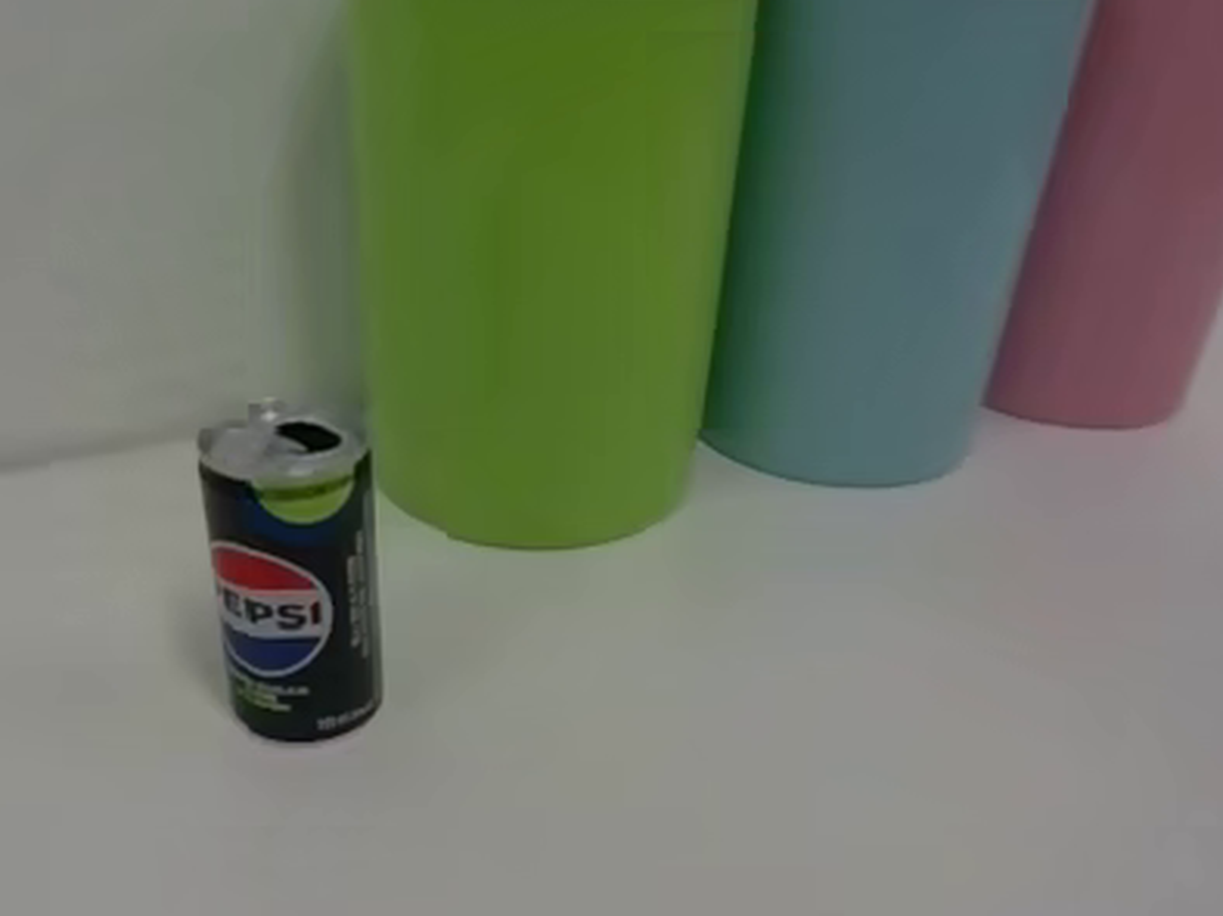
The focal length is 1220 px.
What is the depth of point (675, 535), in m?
0.537
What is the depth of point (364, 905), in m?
0.343
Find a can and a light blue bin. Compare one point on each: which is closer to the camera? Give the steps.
Can: pixel (287, 520), depth ≈ 35.5 cm
Light blue bin: pixel (898, 147), depth ≈ 48.9 cm
Comparison: 35.5 < 48.9
Closer to the camera: can
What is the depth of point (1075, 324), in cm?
62.2
